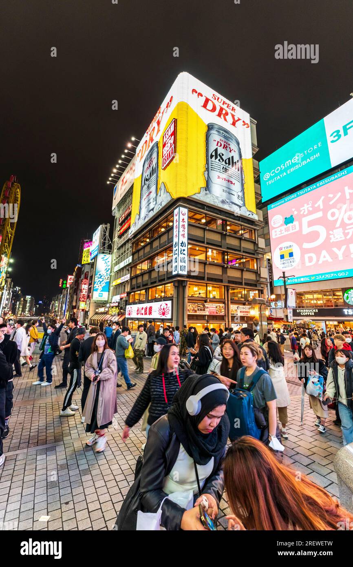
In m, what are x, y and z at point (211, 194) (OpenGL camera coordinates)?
(4.39, 11.05, -25.92)

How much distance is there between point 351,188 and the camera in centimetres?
1942

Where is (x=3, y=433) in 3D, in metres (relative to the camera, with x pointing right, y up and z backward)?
(-3.75, -3.26, -4.51)

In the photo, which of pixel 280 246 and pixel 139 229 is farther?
pixel 139 229

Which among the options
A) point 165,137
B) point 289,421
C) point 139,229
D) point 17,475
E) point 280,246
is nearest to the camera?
point 17,475

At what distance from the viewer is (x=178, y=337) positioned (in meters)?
14.3

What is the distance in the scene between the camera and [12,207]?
41.4 meters

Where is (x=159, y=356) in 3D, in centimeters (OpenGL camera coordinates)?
(-25, -108, -310)

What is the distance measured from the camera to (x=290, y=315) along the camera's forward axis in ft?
50.7

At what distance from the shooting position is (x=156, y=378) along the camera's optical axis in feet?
10.2

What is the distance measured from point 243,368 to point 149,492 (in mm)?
2706

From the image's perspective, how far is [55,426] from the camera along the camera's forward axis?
17.2 ft

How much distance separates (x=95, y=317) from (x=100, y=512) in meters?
50.8

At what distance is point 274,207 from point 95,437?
27.5m

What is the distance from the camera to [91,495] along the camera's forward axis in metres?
3.19

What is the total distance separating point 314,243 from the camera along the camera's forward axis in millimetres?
20688

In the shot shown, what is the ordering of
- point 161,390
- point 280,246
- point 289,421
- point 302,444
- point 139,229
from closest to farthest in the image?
point 161,390
point 302,444
point 289,421
point 280,246
point 139,229

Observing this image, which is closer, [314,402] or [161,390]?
[161,390]

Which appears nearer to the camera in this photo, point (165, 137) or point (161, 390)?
point (161, 390)

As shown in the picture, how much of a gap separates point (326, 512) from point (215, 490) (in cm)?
77

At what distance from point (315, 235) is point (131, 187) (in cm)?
3751

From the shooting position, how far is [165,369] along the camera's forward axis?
10.1 ft

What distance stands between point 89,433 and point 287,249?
23529 mm
